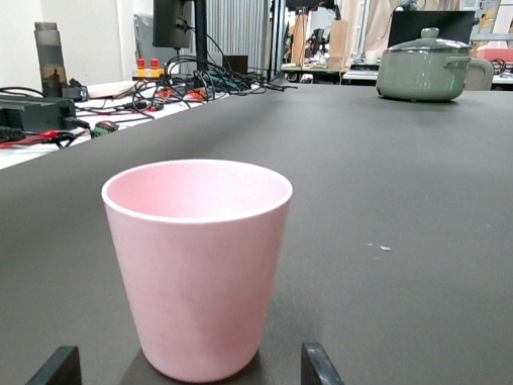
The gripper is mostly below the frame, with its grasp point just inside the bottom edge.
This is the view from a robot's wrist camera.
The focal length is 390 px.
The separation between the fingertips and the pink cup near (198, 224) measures 7.3 centimeters.
